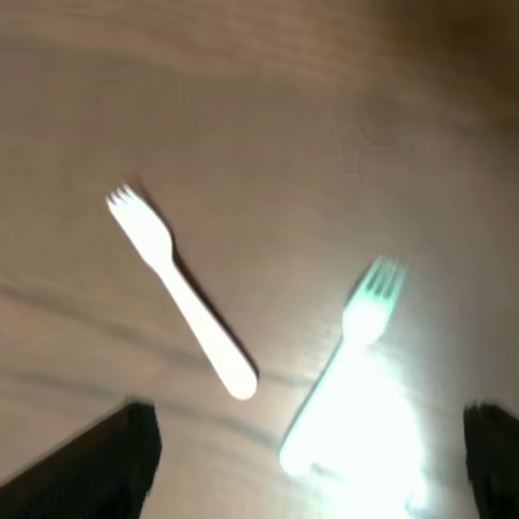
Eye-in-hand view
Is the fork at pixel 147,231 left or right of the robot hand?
Left
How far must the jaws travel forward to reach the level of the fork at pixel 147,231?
22.6 centimeters
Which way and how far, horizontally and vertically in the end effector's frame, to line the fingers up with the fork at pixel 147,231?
Left by 10.8 centimeters, then down by 5.1 centimeters
